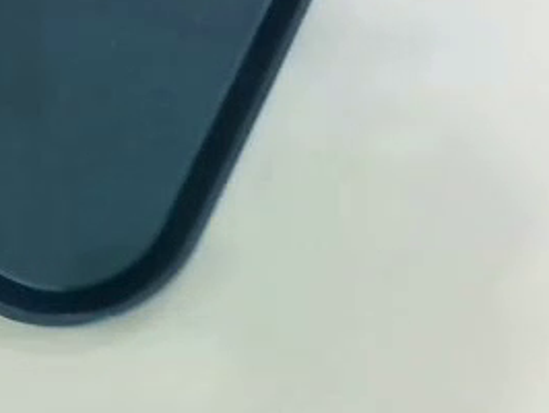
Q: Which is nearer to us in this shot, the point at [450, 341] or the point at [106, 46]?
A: point at [106, 46]
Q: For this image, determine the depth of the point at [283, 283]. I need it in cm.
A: 32.2
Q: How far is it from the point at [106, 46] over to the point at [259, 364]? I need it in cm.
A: 14.9
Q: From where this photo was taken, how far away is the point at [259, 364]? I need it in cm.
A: 31.6
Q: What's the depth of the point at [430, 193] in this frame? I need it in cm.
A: 35.4
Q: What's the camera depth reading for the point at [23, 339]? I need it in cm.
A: 27.9
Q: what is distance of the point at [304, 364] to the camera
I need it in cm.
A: 32.4
